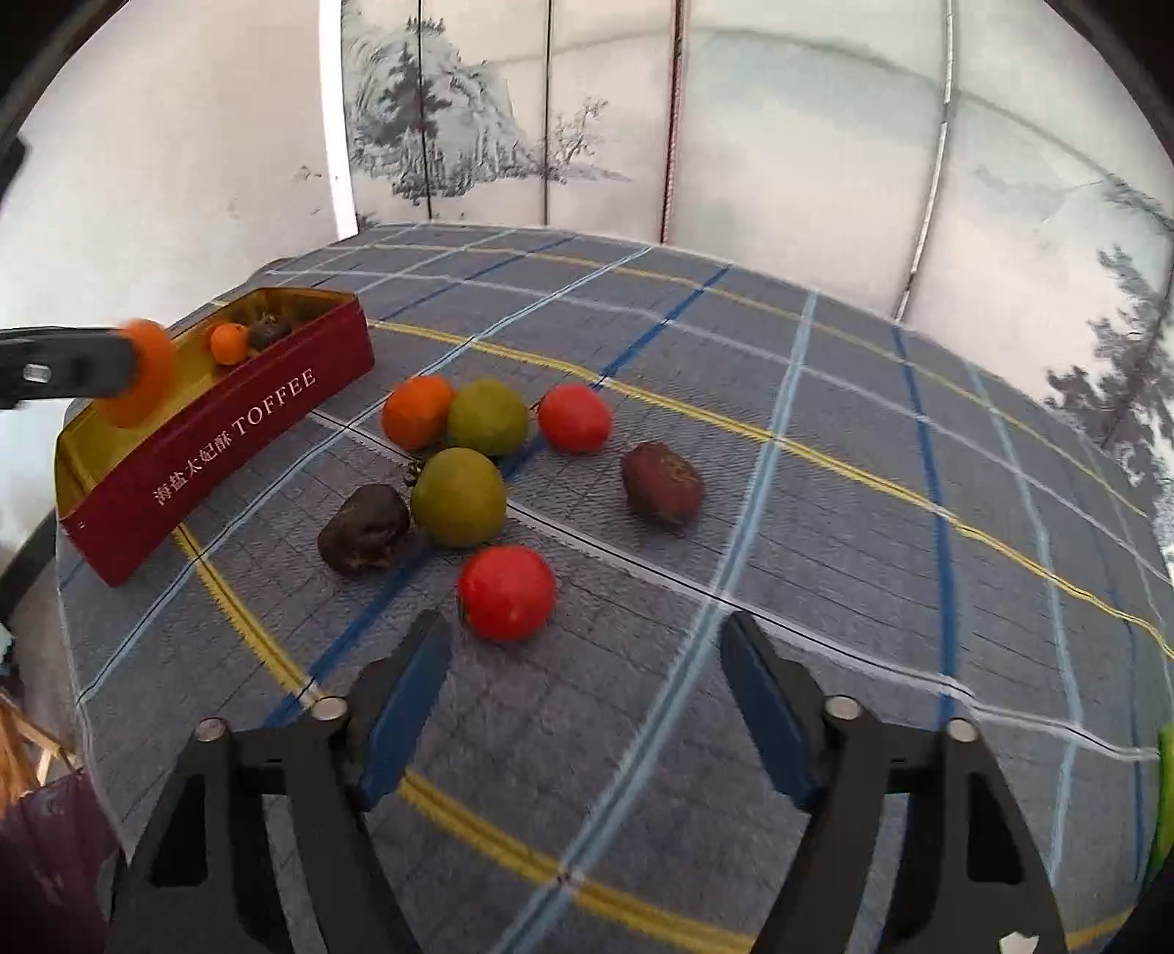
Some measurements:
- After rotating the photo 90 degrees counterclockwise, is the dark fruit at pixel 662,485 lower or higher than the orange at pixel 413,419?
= higher
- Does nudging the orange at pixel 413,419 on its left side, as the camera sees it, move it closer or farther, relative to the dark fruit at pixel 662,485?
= closer
